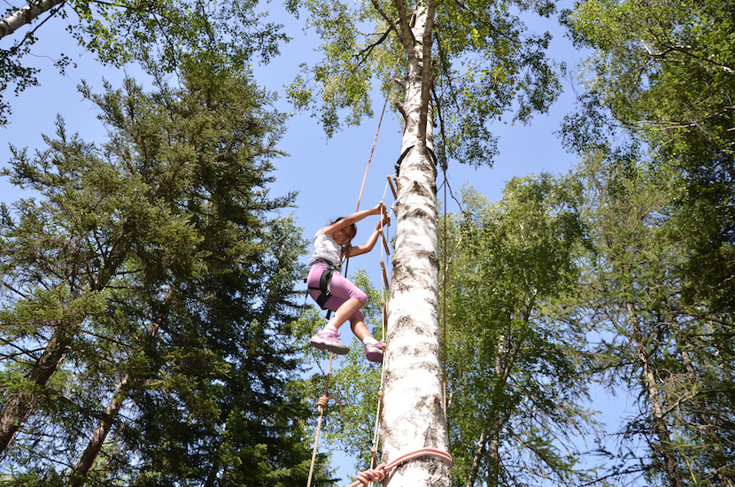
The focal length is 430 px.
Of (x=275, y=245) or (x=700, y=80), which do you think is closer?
(x=700, y=80)

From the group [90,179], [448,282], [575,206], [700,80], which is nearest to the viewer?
[90,179]

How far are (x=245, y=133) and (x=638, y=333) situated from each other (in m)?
10.7

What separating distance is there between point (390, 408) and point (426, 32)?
106 inches

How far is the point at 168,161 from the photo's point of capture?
7988 mm

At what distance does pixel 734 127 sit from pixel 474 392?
22.7ft

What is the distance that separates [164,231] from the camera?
6.82 m

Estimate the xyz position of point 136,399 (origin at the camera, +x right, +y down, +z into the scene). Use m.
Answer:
(-3.84, 2.60, 7.12)

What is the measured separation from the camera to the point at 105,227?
6.95 meters

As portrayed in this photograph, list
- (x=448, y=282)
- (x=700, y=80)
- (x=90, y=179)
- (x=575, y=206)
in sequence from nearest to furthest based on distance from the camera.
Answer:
(x=90, y=179) → (x=700, y=80) → (x=575, y=206) → (x=448, y=282)

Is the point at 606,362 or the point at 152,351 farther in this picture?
the point at 606,362

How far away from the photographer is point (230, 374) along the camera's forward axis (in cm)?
915

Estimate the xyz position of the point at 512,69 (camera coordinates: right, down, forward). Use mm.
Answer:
(2240, -2692, 6617)

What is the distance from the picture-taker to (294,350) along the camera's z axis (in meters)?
11.2

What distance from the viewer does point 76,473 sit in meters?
5.98

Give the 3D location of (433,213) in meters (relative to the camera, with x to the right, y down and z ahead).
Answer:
(0.43, -0.19, 2.81)

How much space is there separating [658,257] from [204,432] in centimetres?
984

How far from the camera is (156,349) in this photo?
7398mm

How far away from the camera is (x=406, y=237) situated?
260 cm

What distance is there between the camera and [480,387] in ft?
28.9

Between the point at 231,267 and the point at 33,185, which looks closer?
the point at 33,185

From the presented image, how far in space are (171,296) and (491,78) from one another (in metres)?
7.12

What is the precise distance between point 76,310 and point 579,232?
919 centimetres
